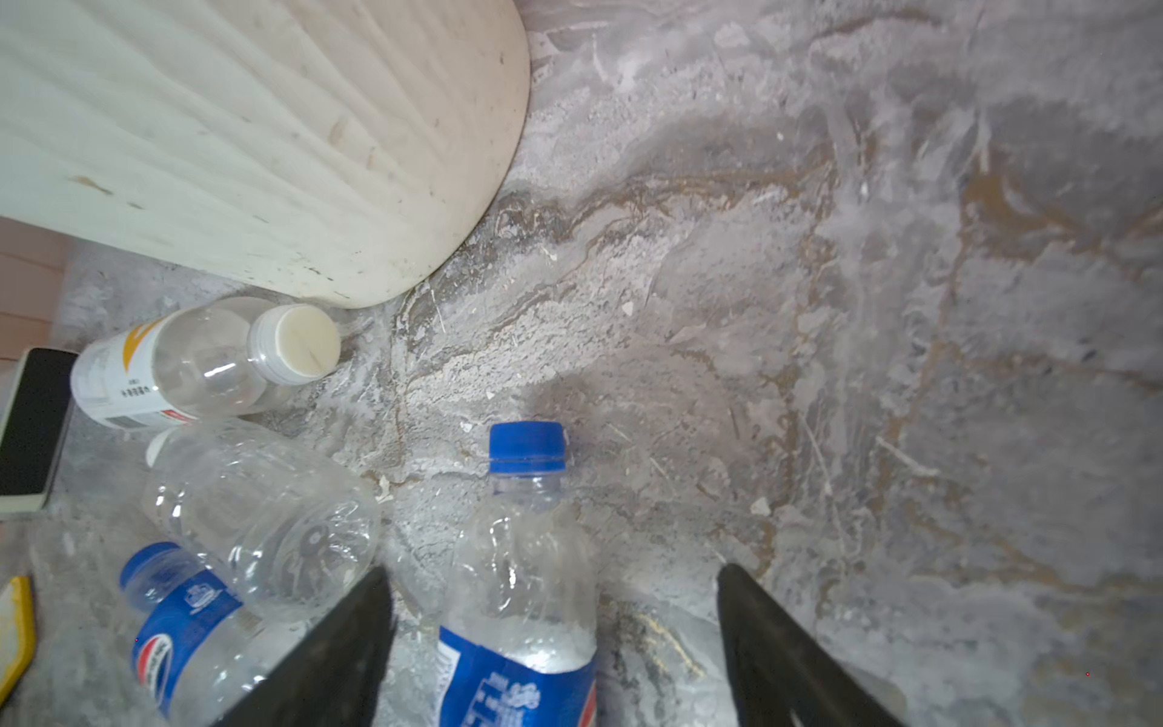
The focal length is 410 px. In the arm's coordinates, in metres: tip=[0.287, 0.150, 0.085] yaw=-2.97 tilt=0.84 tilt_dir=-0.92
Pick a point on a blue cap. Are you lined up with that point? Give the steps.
Blue cap: pixel (527, 445)
Where the gripper would land if lowered straight down: (634, 540)
Error right in the picture: about -0.030 m
Error up in the picture: about 0.033 m
Picture right, in the arm's axes = (cos(yaw), sin(yaw)) = (cos(-2.97), sin(-2.97)) = (-0.985, -0.171)
Picture up, in the arm's axes = (-sin(yaw), cos(yaw)) = (0.171, -0.985)
Move = error right * picture right + error up * picture up = -0.030 * (-0.985, -0.171) + 0.033 * (0.171, -0.985) = (0.035, -0.027) m
Goal = tip + move = (0.287, 0.150) + (0.035, -0.027) = (0.322, 0.123) m
Distance to move = sqrt(0.035^2 + (-0.027)^2) = 0.044 m
Lined up (within 0.02 m)? 0.044 >= 0.02, so no
